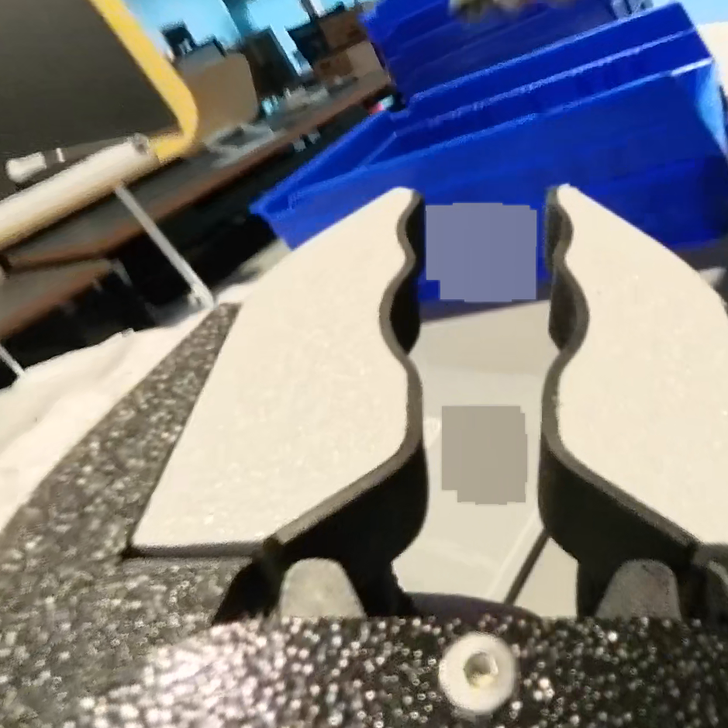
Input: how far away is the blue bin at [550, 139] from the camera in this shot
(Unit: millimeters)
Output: I'd say 301 millimeters.
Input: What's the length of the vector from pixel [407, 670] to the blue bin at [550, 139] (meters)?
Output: It's about 0.300 meters.
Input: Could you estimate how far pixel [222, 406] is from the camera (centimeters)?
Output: Roughly 8.4 centimeters.
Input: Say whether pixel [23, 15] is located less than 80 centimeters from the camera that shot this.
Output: yes
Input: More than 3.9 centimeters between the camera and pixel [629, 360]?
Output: yes
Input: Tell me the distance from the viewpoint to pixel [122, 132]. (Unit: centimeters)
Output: Approximately 56.7 centimeters.
